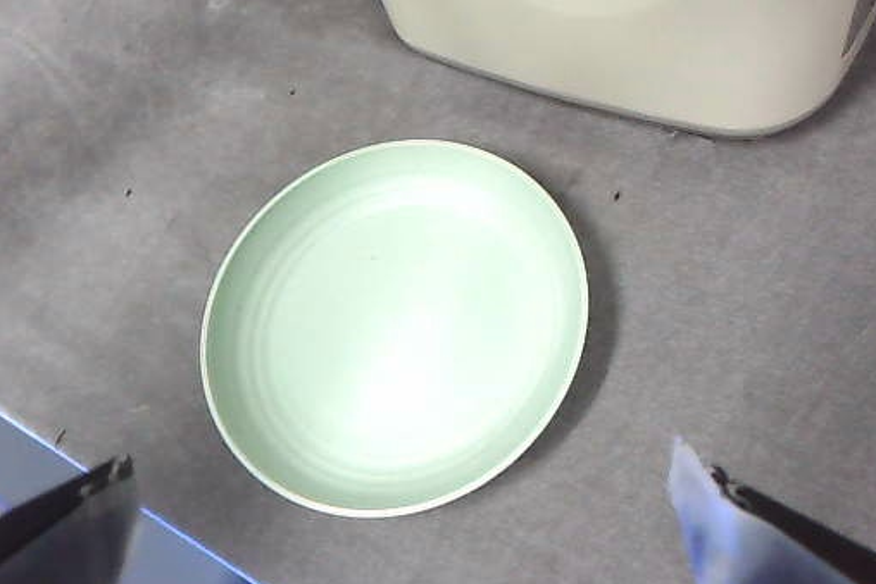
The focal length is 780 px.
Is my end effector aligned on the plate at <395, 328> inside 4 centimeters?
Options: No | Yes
No
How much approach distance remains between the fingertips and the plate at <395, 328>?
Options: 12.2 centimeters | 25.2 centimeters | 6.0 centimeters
25.2 centimeters
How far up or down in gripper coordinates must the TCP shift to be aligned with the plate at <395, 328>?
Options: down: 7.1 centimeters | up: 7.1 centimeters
down: 7.1 centimeters
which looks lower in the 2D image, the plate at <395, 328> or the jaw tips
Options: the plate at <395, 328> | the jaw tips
the jaw tips
